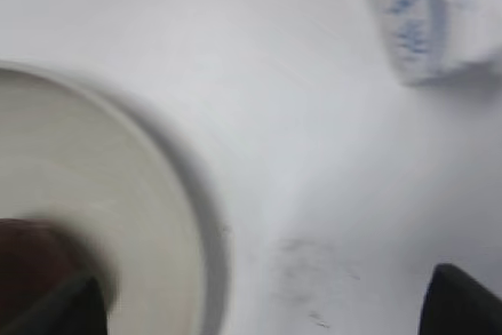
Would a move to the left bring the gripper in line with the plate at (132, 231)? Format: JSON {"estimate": true}
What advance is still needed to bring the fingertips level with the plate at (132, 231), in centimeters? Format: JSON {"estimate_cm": 13.9}
